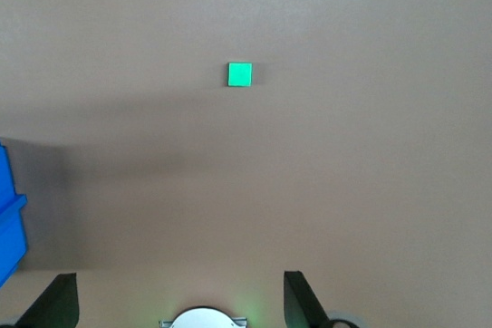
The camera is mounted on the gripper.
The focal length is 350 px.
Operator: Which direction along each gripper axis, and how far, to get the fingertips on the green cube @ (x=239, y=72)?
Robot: Right: 2.8 inches / up: 5.4 inches / forward: 16.1 inches.
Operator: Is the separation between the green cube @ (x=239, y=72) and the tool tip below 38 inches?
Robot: Yes.
